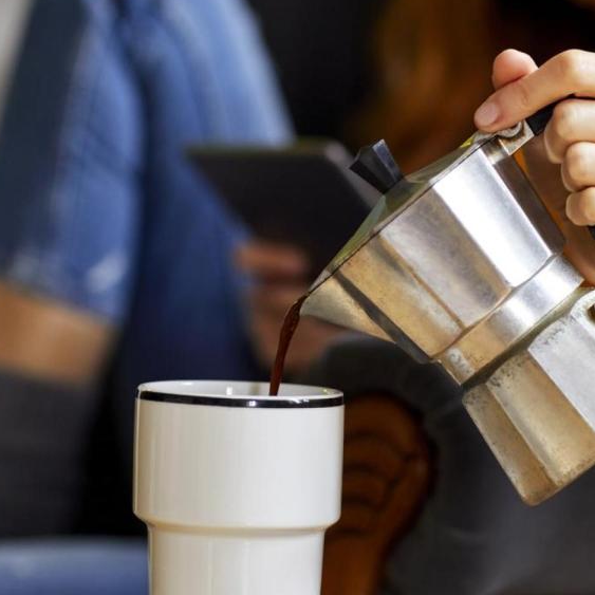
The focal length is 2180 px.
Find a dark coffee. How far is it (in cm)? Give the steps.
Pixel: (285, 342)
Edges: (270, 394), (302, 295)
Span in pixels = √((302 − 270)² + (394 − 295)²) = 104 px
Actual span ≈ 4.8 cm
Distance from the camera = focal length × actual span ÷ span in pixels = 2180 × 4.8 ÷ 104 = 100.6 cm
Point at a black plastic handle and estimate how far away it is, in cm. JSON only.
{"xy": [537, 129], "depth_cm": 98.2}
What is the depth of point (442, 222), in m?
0.93
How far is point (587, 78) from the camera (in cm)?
97.3
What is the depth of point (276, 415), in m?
0.96
